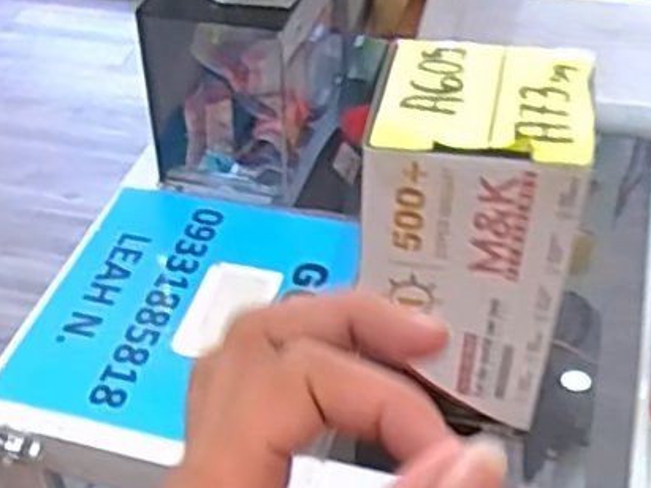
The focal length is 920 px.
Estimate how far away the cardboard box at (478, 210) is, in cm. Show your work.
Endpoints: (567, 48), (485, 421)
Physical size ≈ 19.5 cm
Size in the image = √((567 - 485)² + (421 - 48)²) = 382 px
Depth = focal length · physical size / size in the image = 920 · 19.5 / 382 = 47.0 cm
